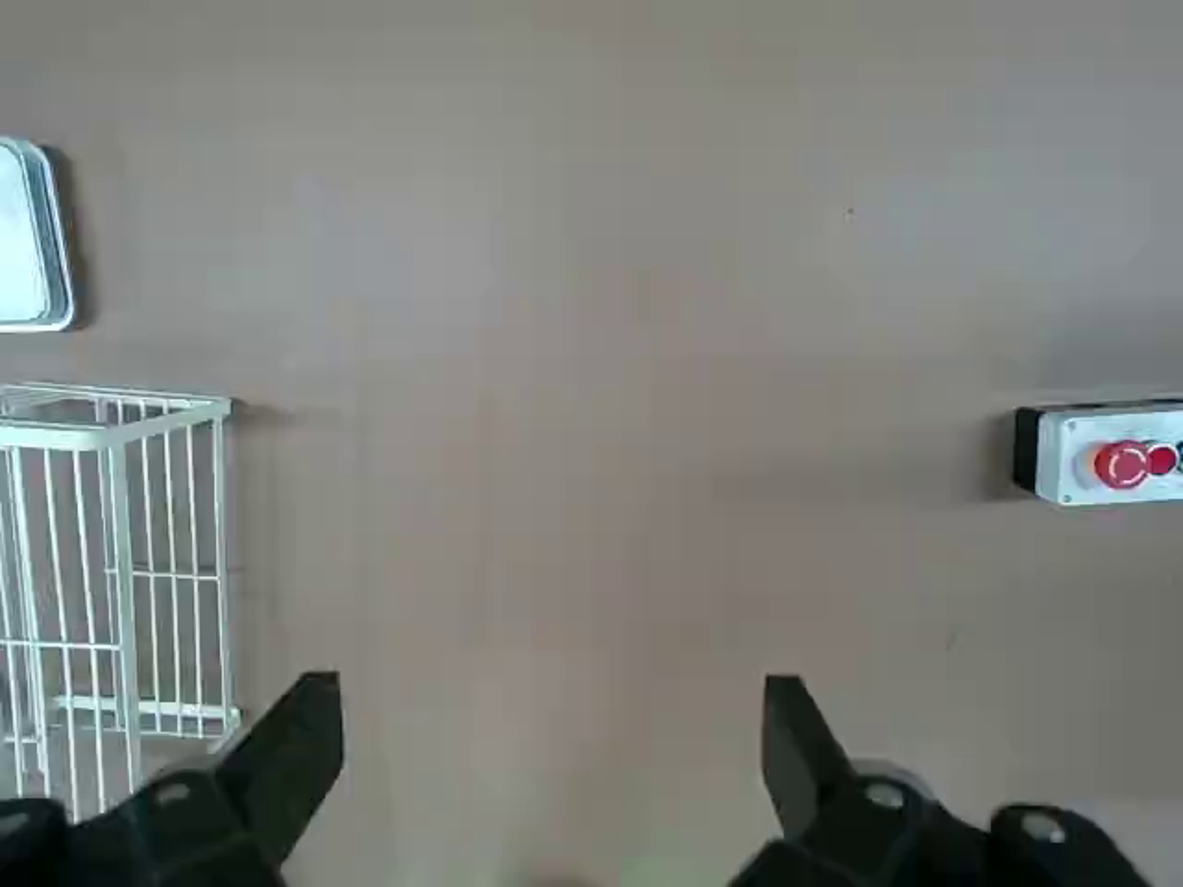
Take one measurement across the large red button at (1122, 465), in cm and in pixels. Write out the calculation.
Real span ≈ 3.7 cm
Opposite edges: (1122, 440), (1122, 488)
Span in the image = 488 - 440 = 48 px
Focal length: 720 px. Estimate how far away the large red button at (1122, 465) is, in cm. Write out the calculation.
Depth = focal length * real span / span in the image = 720 * 3.7 / 48 = 55.5 cm
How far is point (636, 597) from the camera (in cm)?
65.2
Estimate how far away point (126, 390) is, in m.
0.613
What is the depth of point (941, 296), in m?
0.600
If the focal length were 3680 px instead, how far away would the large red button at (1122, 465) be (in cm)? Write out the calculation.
Depth = focal length * real span / span in the image = 3680 * 3.7 / 48 = 283.7 cm
